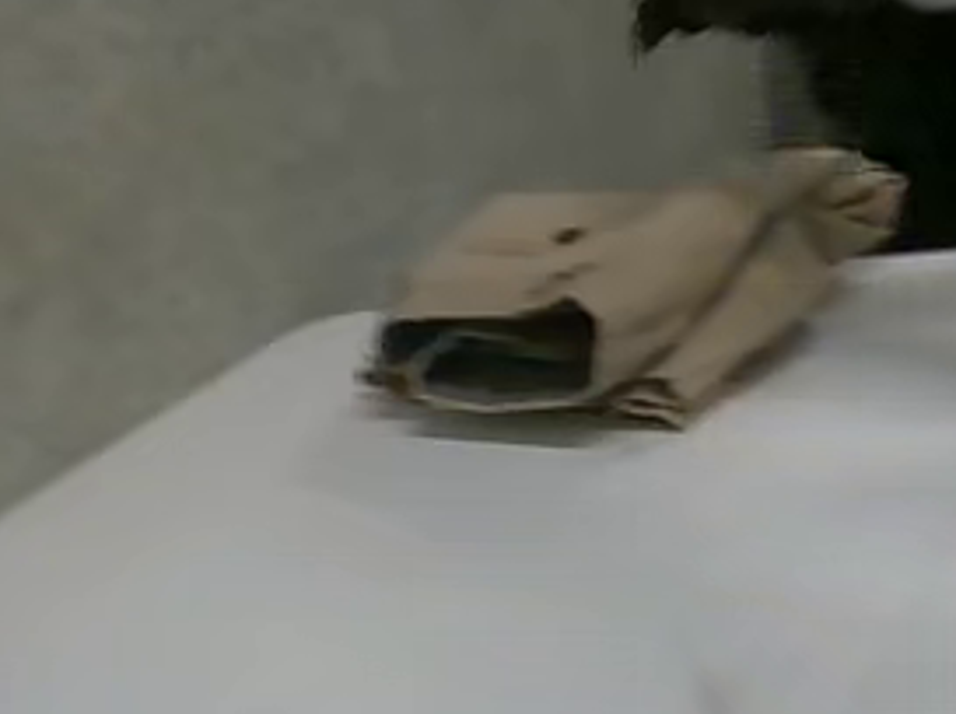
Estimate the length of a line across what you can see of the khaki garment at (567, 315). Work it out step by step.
True size ≈ 23.1 cm
Edges: (374, 347), (830, 272)
Size in the image = √((830 − 374)² + (347 − 272)²) = 462 px
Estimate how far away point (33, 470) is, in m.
0.830
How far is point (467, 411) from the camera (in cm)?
66.8
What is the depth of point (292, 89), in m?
1.031
